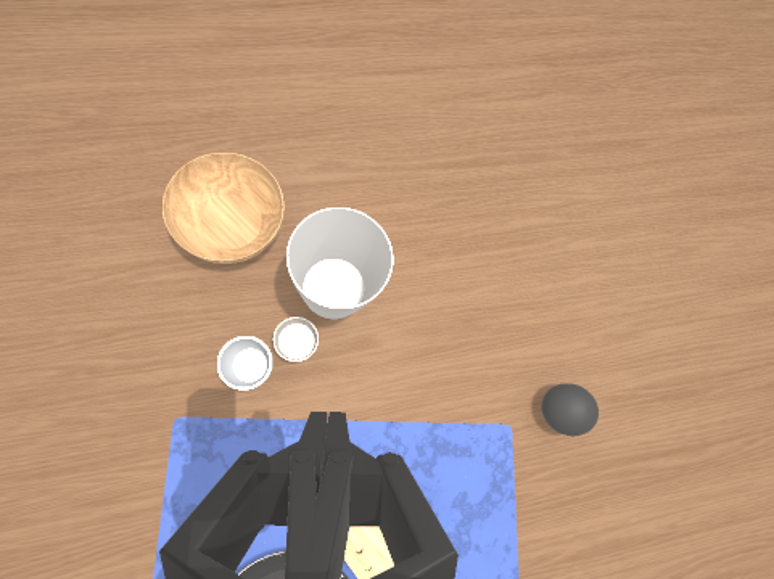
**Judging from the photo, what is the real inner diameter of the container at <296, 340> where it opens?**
Roughly 45 mm

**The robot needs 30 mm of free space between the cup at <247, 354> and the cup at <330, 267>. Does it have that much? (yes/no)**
Yes

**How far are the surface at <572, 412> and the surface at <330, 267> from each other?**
Roughly 304 mm

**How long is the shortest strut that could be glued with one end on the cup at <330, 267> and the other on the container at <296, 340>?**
Roughly 12 mm

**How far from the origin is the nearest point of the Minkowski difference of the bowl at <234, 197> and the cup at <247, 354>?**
Roughly 79 mm

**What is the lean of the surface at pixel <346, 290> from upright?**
Roughly 90 degrees

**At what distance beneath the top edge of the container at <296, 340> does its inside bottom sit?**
Roughly 19 mm

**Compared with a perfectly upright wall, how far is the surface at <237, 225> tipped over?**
Roughly 90 degrees

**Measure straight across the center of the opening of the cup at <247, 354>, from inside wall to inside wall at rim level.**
Roughly 48 mm

